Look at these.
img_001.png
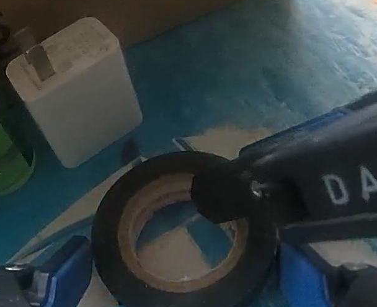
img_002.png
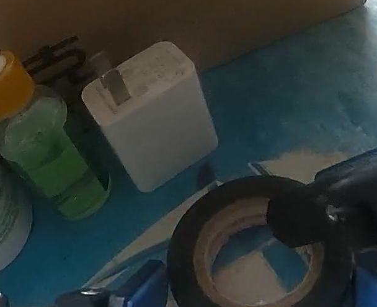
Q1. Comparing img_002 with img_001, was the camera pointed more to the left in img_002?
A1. yes

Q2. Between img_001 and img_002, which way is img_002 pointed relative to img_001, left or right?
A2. left

